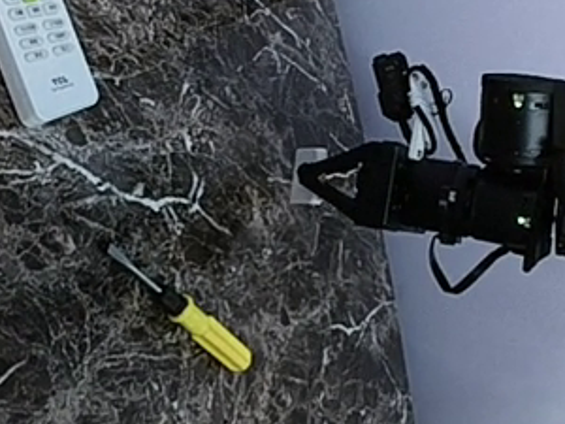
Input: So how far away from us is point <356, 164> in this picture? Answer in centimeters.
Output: Approx. 48.3 cm.
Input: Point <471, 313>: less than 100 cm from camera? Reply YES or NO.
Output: YES.
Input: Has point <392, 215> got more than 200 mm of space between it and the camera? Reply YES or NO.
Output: YES.
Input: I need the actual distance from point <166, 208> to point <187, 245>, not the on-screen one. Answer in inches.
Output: Approx. 1.2 in.
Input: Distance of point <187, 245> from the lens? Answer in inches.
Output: Approx. 17.1 in.
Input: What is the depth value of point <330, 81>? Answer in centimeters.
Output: Approx. 75.2 cm.
